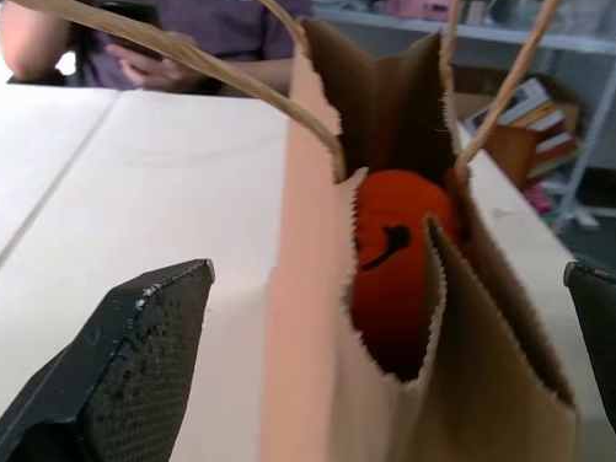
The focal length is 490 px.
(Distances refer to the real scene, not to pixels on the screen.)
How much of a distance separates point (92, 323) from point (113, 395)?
0.012 metres

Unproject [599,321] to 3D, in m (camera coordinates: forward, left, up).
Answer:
(0.085, -0.053, -0.017)

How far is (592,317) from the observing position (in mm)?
87

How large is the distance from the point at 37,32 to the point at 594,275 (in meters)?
0.986

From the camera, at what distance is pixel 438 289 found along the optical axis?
6.7 cm

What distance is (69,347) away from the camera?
0.066 m

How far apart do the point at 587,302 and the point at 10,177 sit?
42.4 centimetres

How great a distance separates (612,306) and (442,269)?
0.037m

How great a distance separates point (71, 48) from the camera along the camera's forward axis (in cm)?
92.0

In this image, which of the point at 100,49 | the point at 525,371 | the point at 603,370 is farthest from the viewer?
the point at 100,49

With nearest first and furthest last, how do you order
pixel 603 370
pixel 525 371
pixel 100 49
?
pixel 525 371, pixel 603 370, pixel 100 49

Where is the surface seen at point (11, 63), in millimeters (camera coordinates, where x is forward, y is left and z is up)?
(862, 503, 286)

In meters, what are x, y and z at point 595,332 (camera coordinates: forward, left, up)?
(0.086, -0.054, -0.019)

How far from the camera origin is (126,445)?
64mm

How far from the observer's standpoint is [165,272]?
88 millimetres

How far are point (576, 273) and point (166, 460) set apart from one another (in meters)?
0.082

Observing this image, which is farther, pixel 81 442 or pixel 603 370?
pixel 603 370

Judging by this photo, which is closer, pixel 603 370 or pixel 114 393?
pixel 114 393

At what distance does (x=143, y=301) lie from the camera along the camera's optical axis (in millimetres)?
72

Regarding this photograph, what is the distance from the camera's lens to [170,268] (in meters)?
0.092

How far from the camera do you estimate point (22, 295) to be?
0.930ft

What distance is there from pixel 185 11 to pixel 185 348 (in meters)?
0.915

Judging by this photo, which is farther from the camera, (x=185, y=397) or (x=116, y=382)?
(x=185, y=397)
